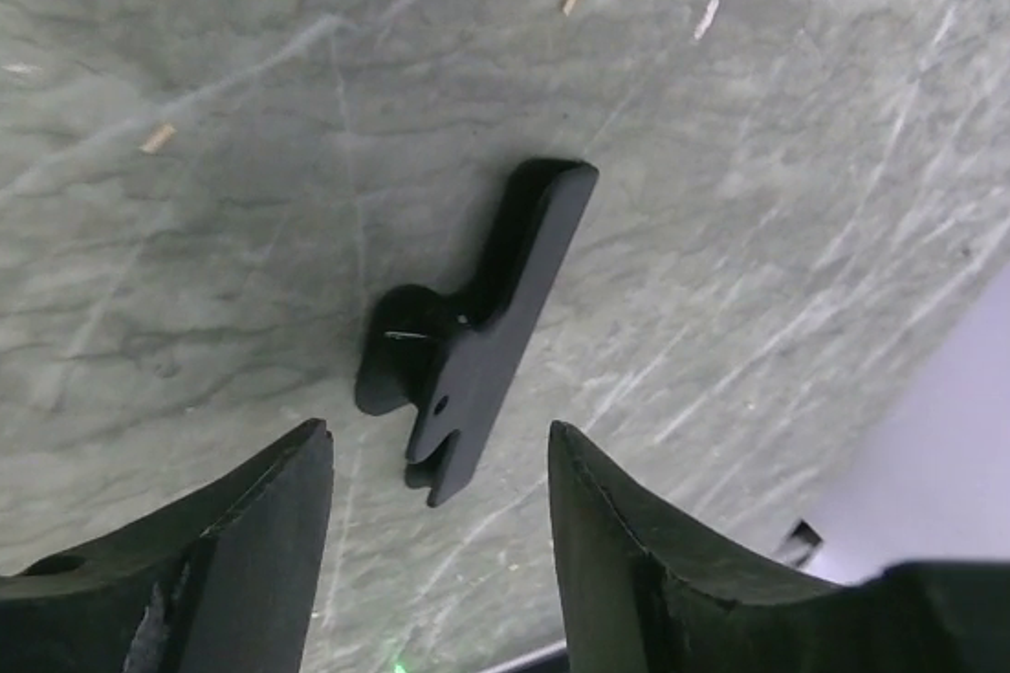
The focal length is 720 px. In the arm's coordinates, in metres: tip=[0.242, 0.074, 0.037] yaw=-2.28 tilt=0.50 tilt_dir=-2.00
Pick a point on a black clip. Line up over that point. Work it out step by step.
Black clip: pixel (442, 354)
Where the gripper would land: (395, 365)
Error right in the image: about 0.007 m
Error up in the image: about 0.009 m
Image right, in the arm's axes = (cos(yaw), sin(yaw)) = (cos(-2.28), sin(-2.28)) = (-0.651, -0.759)
Image up, in the arm's axes = (-sin(yaw), cos(yaw)) = (0.759, -0.651)
Move = error right * image right + error up * image up = 0.007 * (-0.651, -0.759) + 0.009 * (0.759, -0.651) = (0.002, -0.011) m
Goal = tip + move = (0.242, 0.074) + (0.002, -0.011) = (0.244, 0.063) m
Length of the move = sqrt(0.002^2 + (-0.011)^2) = 0.011 m
Lined up already (within 0.02 m)? 0.011 < 0.02, so yes
